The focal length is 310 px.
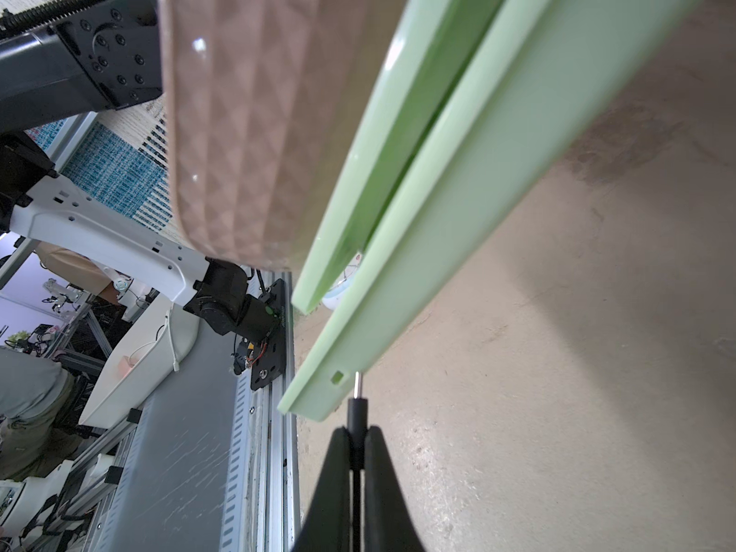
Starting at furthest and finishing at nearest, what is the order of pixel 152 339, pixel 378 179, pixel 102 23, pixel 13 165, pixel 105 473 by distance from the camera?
pixel 152 339 → pixel 105 473 → pixel 13 165 → pixel 102 23 → pixel 378 179

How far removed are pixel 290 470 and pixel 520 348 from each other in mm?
290

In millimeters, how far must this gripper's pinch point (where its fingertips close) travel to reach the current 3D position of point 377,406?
249

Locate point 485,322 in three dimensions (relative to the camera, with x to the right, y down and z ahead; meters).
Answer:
(0.112, 0.041, 0.301)

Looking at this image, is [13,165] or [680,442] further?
[13,165]

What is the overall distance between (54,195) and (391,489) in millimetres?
464

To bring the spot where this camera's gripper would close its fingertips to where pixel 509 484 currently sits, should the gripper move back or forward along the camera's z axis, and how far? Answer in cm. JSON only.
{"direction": "forward", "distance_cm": 13.2}

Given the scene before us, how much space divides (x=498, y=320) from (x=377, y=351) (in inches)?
9.07

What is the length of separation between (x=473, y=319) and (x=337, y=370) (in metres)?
0.236

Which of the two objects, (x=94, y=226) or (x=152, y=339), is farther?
(x=152, y=339)

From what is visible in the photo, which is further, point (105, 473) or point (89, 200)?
point (105, 473)

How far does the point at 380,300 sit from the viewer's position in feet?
0.262

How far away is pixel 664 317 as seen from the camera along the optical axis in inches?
8.62

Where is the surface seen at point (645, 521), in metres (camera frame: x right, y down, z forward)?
(0.157, 0.130, 0.181)

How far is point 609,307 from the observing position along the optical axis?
0.793 ft

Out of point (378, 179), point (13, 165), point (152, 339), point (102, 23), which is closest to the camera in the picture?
point (378, 179)

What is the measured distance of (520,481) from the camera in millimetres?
225

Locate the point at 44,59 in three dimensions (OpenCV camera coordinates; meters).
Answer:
(-0.234, -0.146, 0.216)

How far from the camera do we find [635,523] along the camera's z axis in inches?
7.20

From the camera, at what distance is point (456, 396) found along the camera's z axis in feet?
0.926

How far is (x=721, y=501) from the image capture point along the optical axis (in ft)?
0.552

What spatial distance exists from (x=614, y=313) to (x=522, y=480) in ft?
0.437

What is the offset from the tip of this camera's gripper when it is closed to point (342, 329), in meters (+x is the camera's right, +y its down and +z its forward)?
(-0.006, -0.036, -0.007)

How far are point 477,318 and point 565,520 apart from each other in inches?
5.95

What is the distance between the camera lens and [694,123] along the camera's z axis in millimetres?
268

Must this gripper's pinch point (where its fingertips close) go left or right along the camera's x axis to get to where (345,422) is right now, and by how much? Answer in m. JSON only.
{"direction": "left", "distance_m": 0.024}

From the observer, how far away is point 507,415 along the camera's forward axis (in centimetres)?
25.0
